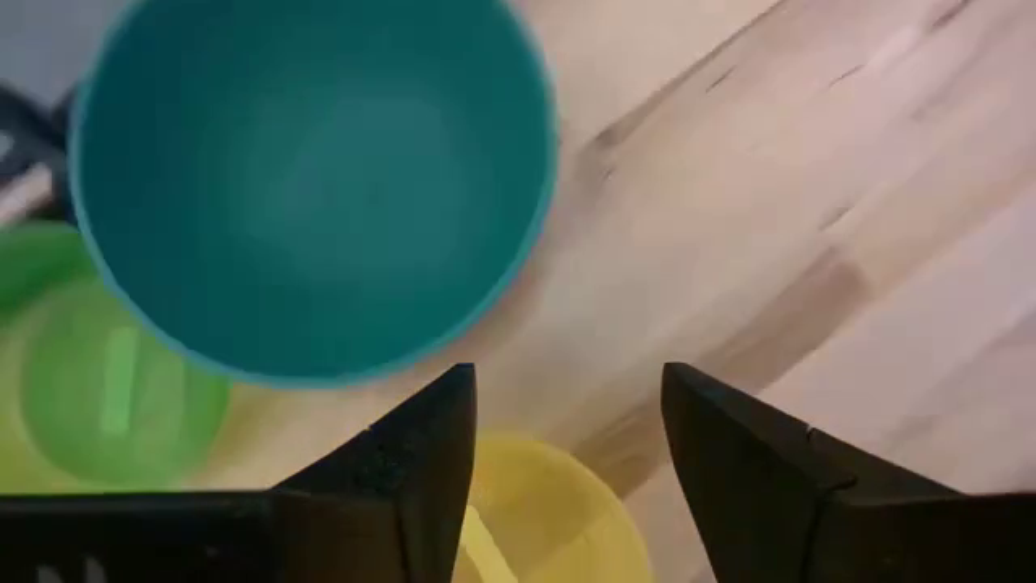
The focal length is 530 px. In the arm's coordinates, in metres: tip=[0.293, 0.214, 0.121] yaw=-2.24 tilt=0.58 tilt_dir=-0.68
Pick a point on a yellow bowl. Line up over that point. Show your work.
Yellow bowl: at (543, 519)
Where the gripper would land: (545, 403)
Gap right in the picture ≈ -0.002 m
Gap up in the picture ≈ -0.050 m
Picture right, in the arm's axes = (cos(yaw), sin(yaw)) = (cos(-2.24), sin(-2.24)) = (-0.620, -0.784)
Picture up, in the arm's axes = (-sin(yaw), cos(yaw)) = (0.784, -0.620)
Move = gap right × picture right + gap up × picture up = -0.002 × (-0.620, -0.784) + (-0.050) × (0.784, -0.620) = (-0.038, 0.033) m
Goal = tip + move = (0.293, 0.214) + (-0.038, 0.033) = (0.255, 0.247) m
Distance to move = √((-0.038)² + 0.033²) = 0.050 m
Lined up to begin with (within 0.02 m)? 0.050 ≥ 0.02, so no
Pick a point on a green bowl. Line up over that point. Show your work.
Green bowl: at (97, 381)
Where the gripper would land: (545, 403)
Gap right in the picture ≈ -0.205 m
Gap up in the picture ≈ 0.011 m
Picture right, in the arm's axes = (cos(yaw), sin(yaw)) = (cos(-2.24), sin(-2.24)) = (-0.620, -0.784)
Picture up, in the arm's axes = (-sin(yaw), cos(yaw)) = (0.784, -0.620)
Move = gap right × picture right + gap up × picture up = -0.205 × (-0.620, -0.784) + 0.011 × (0.784, -0.620) = (0.136, 0.154) m
Goal = tip + move = (0.293, 0.214) + (0.136, 0.154) = (0.429, 0.368) m
Distance to move = √(0.136² + 0.154²) = 0.205 m
Lined up to begin with (within 0.02 m)? 0.205 ≥ 0.02, so no
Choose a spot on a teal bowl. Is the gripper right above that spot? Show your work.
Teal bowl: at (308, 178)
Where the gripper would land: (545, 403)
Gap right in the picture ≈ -0.101 m
Gap up in the picture ≈ 0.094 m
Picture right, in the arm's axes = (cos(yaw), sin(yaw)) = (cos(-2.24), sin(-2.24)) = (-0.620, -0.784)
Picture up, in the arm's axes = (-sin(yaw), cos(yaw)) = (0.784, -0.620)
Move = gap right × picture right + gap up × picture up = -0.101 × (-0.620, -0.784) + 0.094 × (0.784, -0.620) = (0.136, 0.021) m
Goal = tip + move = (0.293, 0.214) + (0.136, 0.021) = (0.429, 0.235) m
Distance to move = √(0.136² + 0.021²) = 0.138 m
Lined up (within 0.02 m)? 0.138 ≥ 0.02, so no
